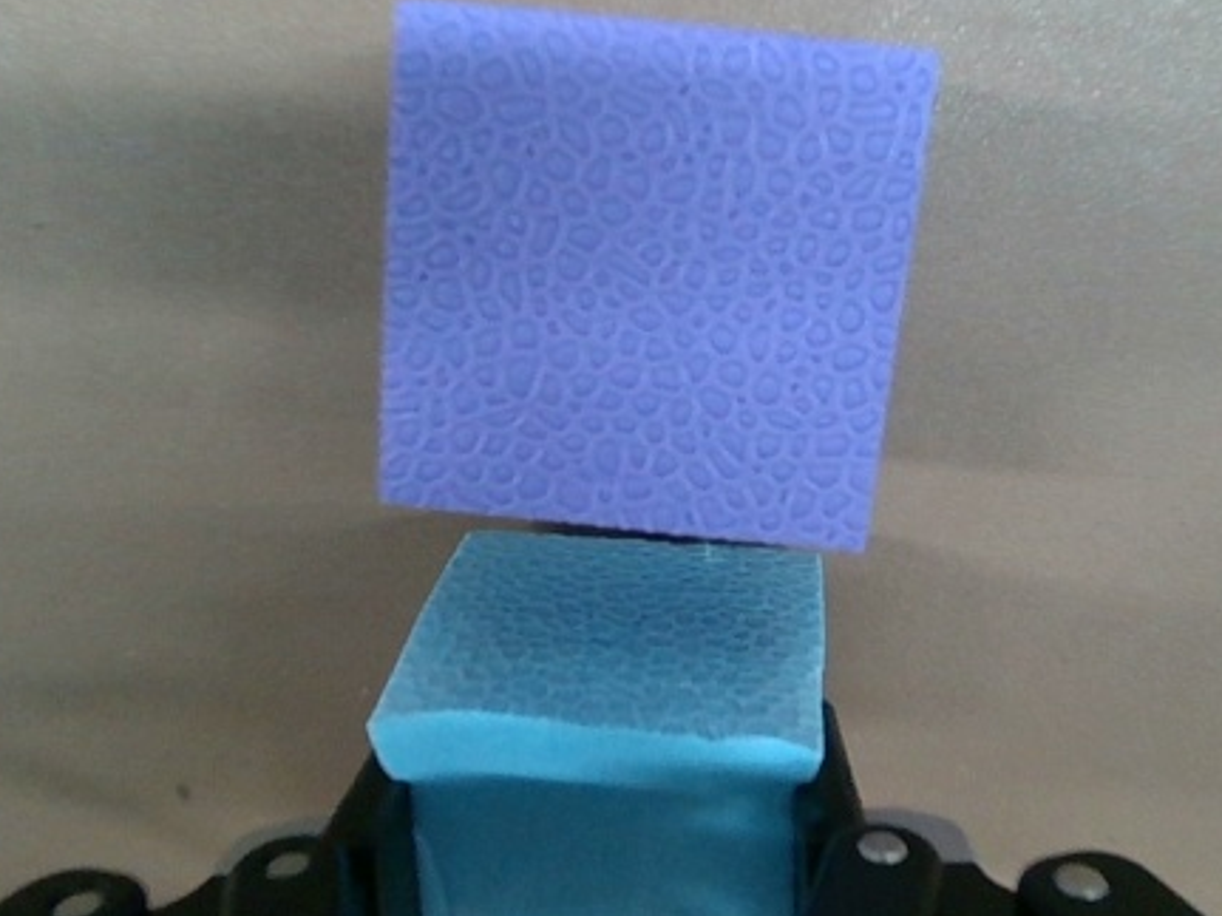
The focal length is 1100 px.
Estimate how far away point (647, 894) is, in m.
0.14
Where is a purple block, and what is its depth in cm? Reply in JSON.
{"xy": [650, 302], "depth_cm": 12.0}
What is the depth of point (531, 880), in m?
0.14
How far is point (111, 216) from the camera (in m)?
0.18
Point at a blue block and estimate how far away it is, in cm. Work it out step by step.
Location: (602, 795)
Edge pixels: (387, 793), (797, 823)
Size in pixels = sqrt((797 - 387)**2 + (823 - 793)**2) = 411 px
Physical size ~ 5.1 cm
Distance from the camera = focal length * physical size / size in pixels = 1100 * 5.1 / 411 = 13.6 cm
